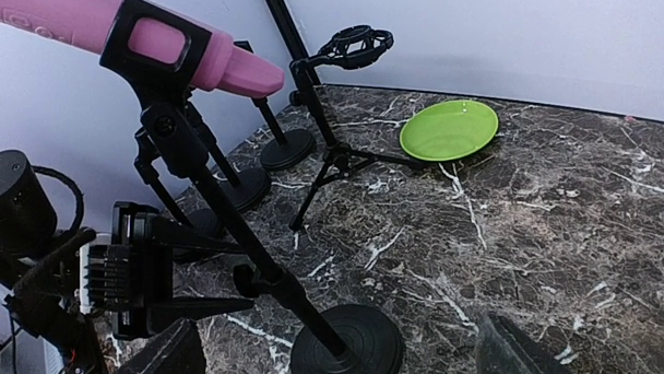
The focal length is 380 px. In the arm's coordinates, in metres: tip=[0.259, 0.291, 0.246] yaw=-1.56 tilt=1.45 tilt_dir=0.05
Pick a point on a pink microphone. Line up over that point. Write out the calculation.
Pink microphone: pixel (51, 2)
Where the gripper would land: below the image
Offset right in the image ≈ -0.090 m
Offset up in the image ≈ 0.087 m
Image right, in the arm's axes = (cos(yaw), sin(yaw)) = (cos(-1.56), sin(-1.56)) = (0.011, -1.000)
Image up, in the arm's axes = (-sin(yaw), cos(yaw)) = (1.000, 0.011)
Move = offset right * image right + offset up * image up = -0.090 * (0.011, -1.000) + 0.087 * (1.000, 0.011) = (0.086, 0.091) m
New position = tip + move = (0.259, 0.291) + (0.086, 0.091) = (0.345, 0.382) m
Distance to move = sqrt(0.086^2 + 0.091^2) = 0.125 m
Lined up already (within 0.02 m)? 0.125 >= 0.02, so no
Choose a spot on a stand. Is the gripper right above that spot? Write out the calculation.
Stand: pixel (375, 42)
Where the gripper would land: below the image
Offset right in the image ≈ 0.030 m
Offset up in the image ≈ 0.425 m
Image right, in the arm's axes = (cos(yaw), sin(yaw)) = (cos(-1.56), sin(-1.56)) = (0.011, -1.000)
Image up, in the arm's axes = (-sin(yaw), cos(yaw)) = (1.000, 0.011)
Move = offset right * image right + offset up * image up = 0.030 * (0.011, -1.000) + 0.425 * (1.000, 0.011) = (0.425, -0.025) m
New position = tip + move = (0.259, 0.291) + (0.425, -0.025) = (0.684, 0.266) m
Distance to move = sqrt(0.425^2 + (-0.025)^2) = 0.426 m
Lined up (within 0.02 m)? 0.426 >= 0.02, so no
